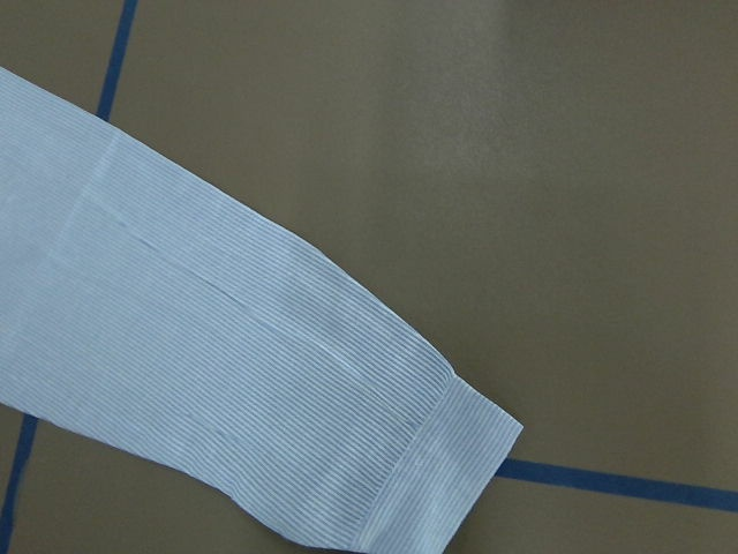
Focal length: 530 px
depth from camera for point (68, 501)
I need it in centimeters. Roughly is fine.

30

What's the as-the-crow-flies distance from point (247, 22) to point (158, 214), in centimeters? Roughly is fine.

14

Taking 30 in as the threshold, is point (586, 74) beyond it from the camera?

No

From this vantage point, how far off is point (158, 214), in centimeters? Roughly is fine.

33

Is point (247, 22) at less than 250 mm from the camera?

No

